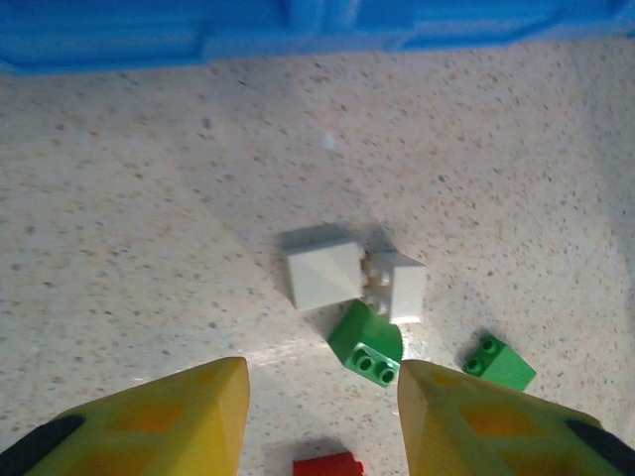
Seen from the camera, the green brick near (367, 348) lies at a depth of 20.4cm.
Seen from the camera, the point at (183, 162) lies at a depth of 18.9cm.
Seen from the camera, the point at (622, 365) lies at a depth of 30.4cm.
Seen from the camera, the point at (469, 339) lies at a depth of 25.8cm.
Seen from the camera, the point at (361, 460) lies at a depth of 25.1cm.
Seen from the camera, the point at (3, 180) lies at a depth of 17.0cm.
